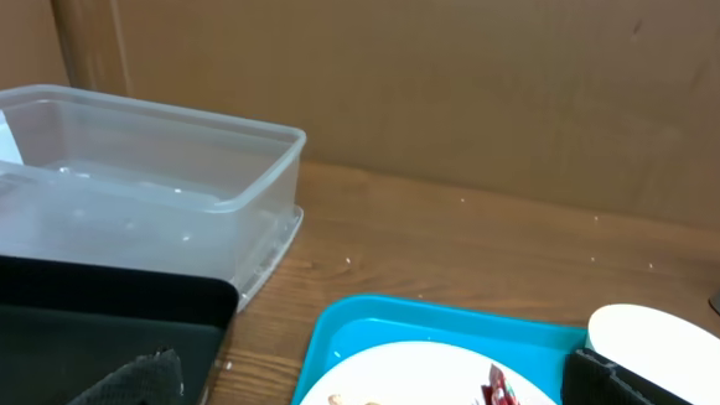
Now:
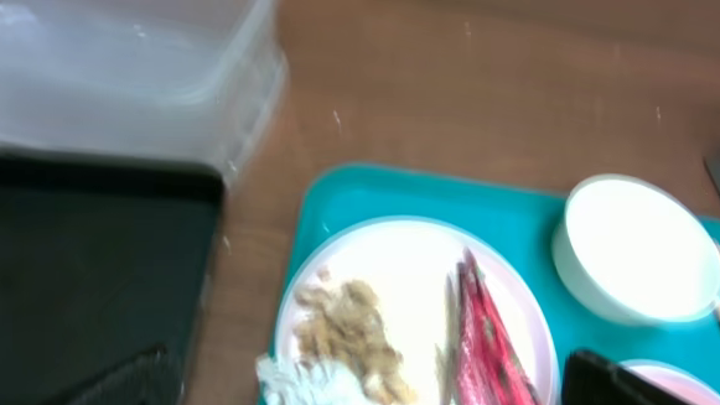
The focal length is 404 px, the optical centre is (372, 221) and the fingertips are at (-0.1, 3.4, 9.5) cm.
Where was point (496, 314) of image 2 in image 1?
out of view
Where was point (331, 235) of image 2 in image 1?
[343, 359]
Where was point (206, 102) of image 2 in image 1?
[236, 213]
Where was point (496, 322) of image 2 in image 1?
out of view
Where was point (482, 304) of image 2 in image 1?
out of view
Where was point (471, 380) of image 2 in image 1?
out of view
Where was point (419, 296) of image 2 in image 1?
out of view
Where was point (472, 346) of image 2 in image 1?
out of view
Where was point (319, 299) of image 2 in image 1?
out of view
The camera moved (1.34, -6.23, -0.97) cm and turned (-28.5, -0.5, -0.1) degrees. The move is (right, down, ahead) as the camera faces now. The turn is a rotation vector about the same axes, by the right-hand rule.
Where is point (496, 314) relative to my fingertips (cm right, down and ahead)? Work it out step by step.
Same point in image 1: out of view, so can't triangulate
Estimated depth ≈ 26.4 cm
Right of the camera = (x − centre x) × depth / focal length = (496 − 372) × 26.4 / 404 = 8.1 cm
Down from the camera = (y − centre y) × depth / focal length = (314 − 221) × 26.4 / 404 = 6.1 cm
Offset = (right, down, depth) − fingertips = (8.1, 6.1, 26.4) − (-0.1, 3.4, 9.5) = (8.2, 2.7, 16.9) cm
Between the fingers? no
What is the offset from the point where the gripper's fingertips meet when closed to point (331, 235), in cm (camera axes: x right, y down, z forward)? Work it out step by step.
Same point in image 1: (343, 359)
Lens distortion: small
Without the rotation = (343, 359) rotated by (28.5, 0.5, 0.1) degrees = (348, 152)
Shift in y = 152 − 235 = -83 px
Pixels from centre = 152 − 221 = -69 px
Depth = (focal length × move down − pixels from centre × move ahead) / shift = (404 × (-6.23) − (-69) × (-0.97)) / (-83) = (-2516.92 − 66.93) / (-83) = -2583.85 / (-83) = 31.1 cm
Right of the camera = (x − centre x) × depth / focal length = (331 − 372) × 31.1 / 404 = -3.2 cm
Down from the camera = (y − centre y) × depth / focal length = (235 − 221) × 31.1 / 404 = 1.1 cm
Offset = (right, down, depth) − fingertips = (-3.2, 1.1, 31.1) − (-0.1, 3.4, 9.5) = (-3.1, -2.3, 21.6) cm
Between the fingers? no
